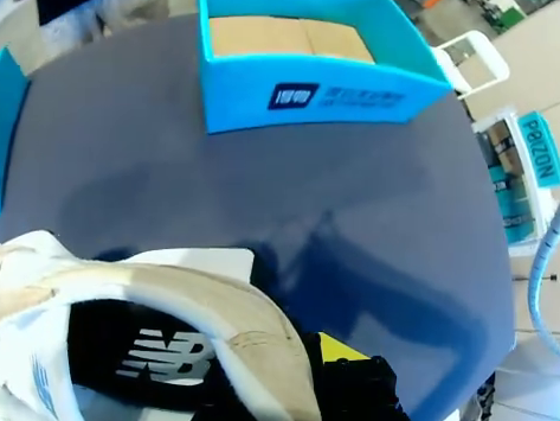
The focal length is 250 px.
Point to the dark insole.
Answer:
[145,361]

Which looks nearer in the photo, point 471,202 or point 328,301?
point 328,301

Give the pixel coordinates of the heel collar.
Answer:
(263,367)

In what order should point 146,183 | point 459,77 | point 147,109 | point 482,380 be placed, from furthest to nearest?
point 459,77, point 482,380, point 147,109, point 146,183

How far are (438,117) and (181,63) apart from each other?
54.9 cm

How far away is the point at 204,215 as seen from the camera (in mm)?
304

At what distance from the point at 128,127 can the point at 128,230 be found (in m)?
0.153

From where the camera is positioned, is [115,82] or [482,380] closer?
[115,82]

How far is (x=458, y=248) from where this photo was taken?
399 mm

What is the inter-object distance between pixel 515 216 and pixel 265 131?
1444 mm

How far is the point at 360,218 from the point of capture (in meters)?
0.354

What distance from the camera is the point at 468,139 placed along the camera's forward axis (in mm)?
497

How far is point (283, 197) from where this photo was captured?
33.4 cm

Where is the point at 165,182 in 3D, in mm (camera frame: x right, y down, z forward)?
(-150, -40, 302)

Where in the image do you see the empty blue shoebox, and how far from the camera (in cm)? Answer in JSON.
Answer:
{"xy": [309, 83], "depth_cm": 27.0}

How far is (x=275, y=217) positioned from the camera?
32.4 cm

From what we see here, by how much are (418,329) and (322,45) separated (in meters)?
0.565

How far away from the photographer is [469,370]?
13.56 inches

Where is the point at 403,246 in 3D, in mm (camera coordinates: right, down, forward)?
(198, 54, 363)

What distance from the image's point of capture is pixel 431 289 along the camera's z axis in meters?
0.359
